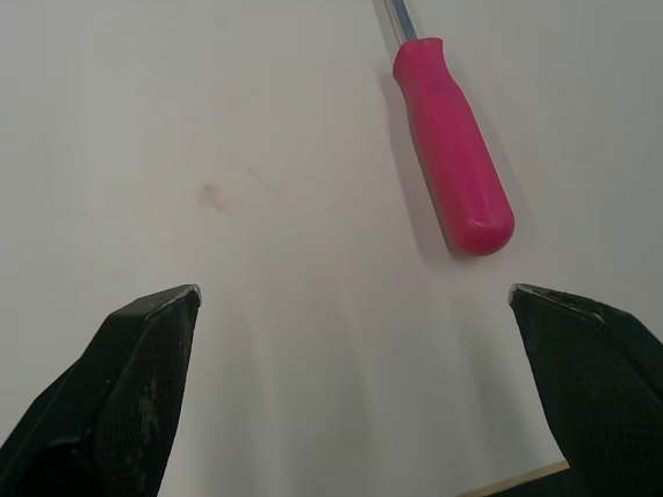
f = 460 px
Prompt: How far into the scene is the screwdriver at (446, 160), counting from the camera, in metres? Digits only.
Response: 0.166

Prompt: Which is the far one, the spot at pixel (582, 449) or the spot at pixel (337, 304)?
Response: spot at pixel (337, 304)

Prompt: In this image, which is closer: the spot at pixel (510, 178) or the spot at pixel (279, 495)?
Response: spot at pixel (279, 495)

